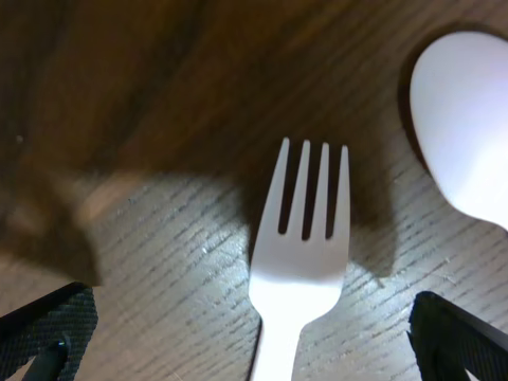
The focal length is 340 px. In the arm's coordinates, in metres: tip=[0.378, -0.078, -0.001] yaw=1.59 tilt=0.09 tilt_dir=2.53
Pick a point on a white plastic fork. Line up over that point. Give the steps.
White plastic fork: pixel (298, 266)
Where the gripper would land: (247, 295)
Offset right in the picture ≈ 0.015 m
Offset up in the picture ≈ 0.010 m
Picture right, in the arm's axes = (cos(yaw), sin(yaw)) = (cos(1.59), sin(1.59)) = (-0.019, 1.000)
Picture up, in the arm's axes = (-sin(yaw), cos(yaw)) = (-1.000, -0.019)
Move = offset right * picture right + offset up * picture up = 0.015 * (-0.019, 1.000) + 0.010 * (-1.000, -0.019) = (-0.010, 0.015) m
New position = tip + move = (0.378, -0.078) + (-0.010, 0.015) = (0.368, -0.063) m
Length of the move = sqrt((-0.010)^2 + 0.015^2) = 0.018 m
Lined up before moving (within 0.02 m)? 0.018 < 0.02, so yes
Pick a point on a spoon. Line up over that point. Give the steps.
Spoon: pixel (493, 112)
Where the gripper would land: (247, 295)
Offset right in the picture ≈ 0.059 m
Offset up in the picture ≈ 0.054 m
Picture right, in the arm's axes = (cos(yaw), sin(yaw)) = (cos(1.59), sin(1.59)) = (-0.019, 1.000)
Picture up, in the arm's axes = (-sin(yaw), cos(yaw)) = (-1.000, -0.019)
Move = offset right * picture right + offset up * picture up = 0.059 * (-0.019, 1.000) + 0.054 * (-1.000, -0.019) = (-0.055, 0.058) m
New position = tip + move = (0.378, -0.078) + (-0.055, 0.058) = (0.323, -0.020) m
Length of the move = sqrt((-0.055)^2 + 0.058^2) = 0.080 m
Lined up before moving (within 0.02 m)? 0.080 >= 0.02, so no
